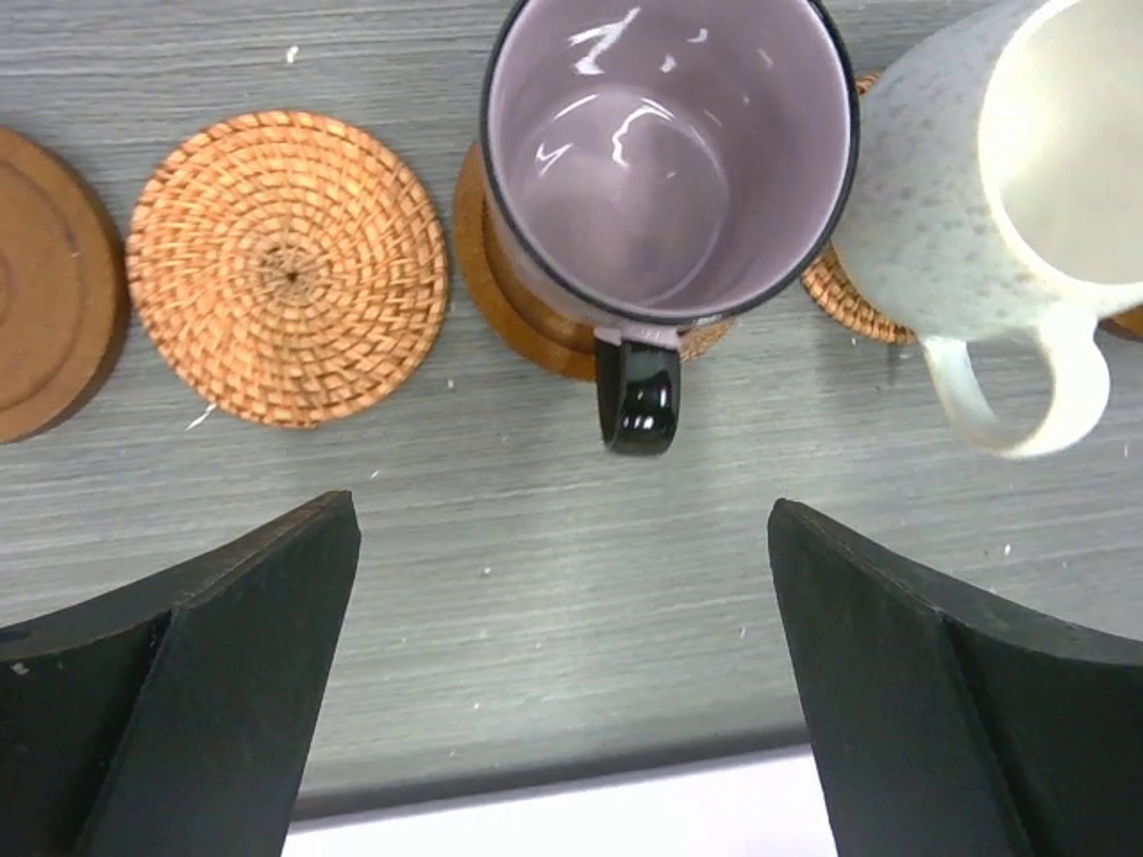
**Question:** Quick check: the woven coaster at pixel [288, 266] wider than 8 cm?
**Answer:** Yes.

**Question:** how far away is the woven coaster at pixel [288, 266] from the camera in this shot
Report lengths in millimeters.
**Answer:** 238 mm.

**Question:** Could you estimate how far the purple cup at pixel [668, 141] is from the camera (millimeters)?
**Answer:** 240 mm.

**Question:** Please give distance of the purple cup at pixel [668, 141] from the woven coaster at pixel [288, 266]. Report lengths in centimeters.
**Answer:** 13.7 cm.

